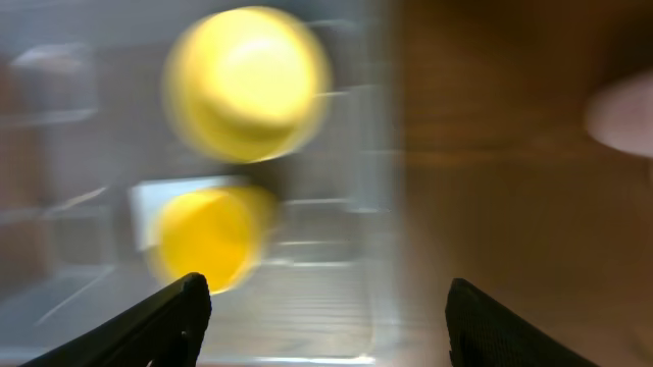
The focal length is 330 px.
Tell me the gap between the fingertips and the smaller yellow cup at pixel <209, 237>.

The gap from the gripper tips to the smaller yellow cup at pixel <209, 237> is around 18.4 cm.

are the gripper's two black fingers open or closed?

Open

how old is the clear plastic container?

Can't tell from a photo

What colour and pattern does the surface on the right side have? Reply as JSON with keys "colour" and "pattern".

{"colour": "dark brown", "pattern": "wood-like, with a darker line across it"}

